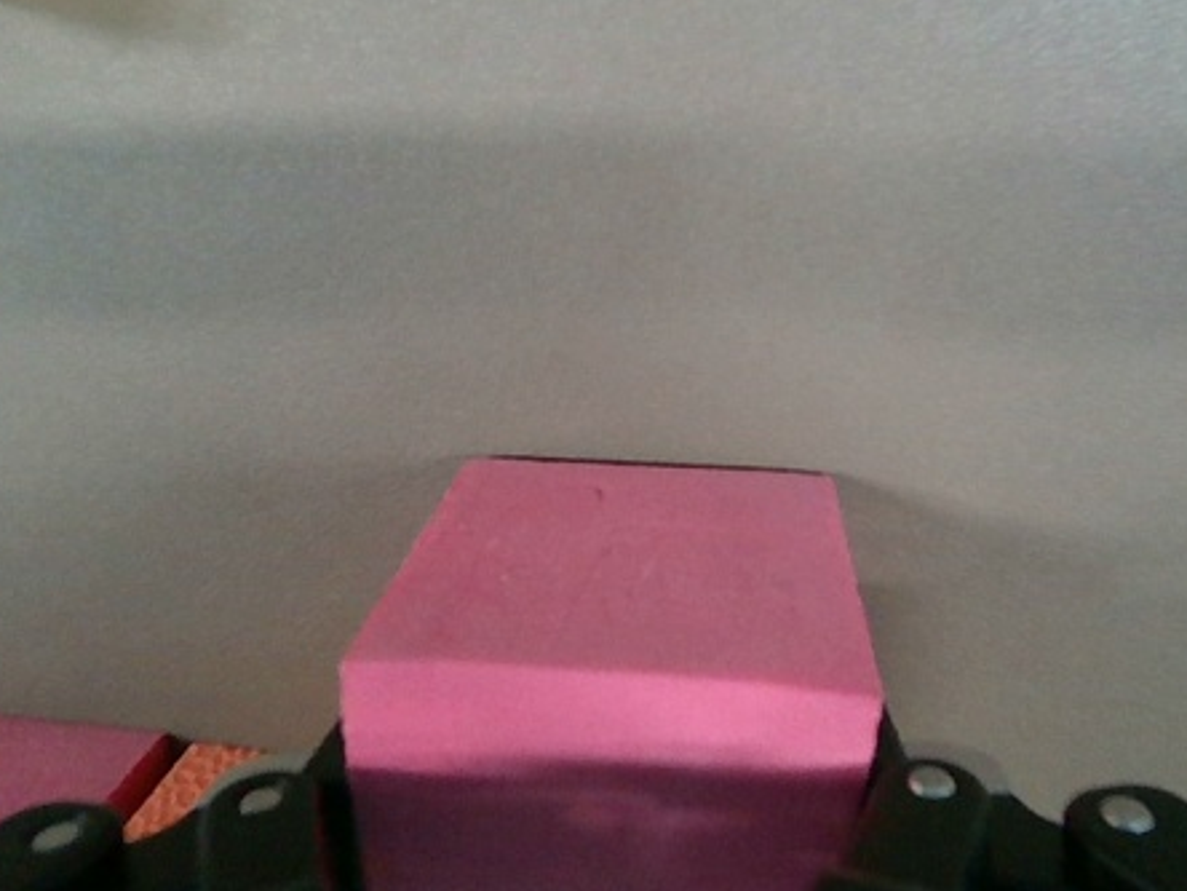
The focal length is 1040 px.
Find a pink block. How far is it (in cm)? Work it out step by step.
Position in the image: (613, 697)
Edge pixels: (343, 699), (880, 699)
Size in pixels = 880 - 343 = 537 px
Real size ≈ 5.7 cm
Distance = focal length × real size / size in pixels = 1040 × 5.7 / 537 = 11.0 cm
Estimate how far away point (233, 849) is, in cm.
10.1
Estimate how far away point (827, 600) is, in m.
0.126
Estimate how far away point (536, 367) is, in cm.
16.9
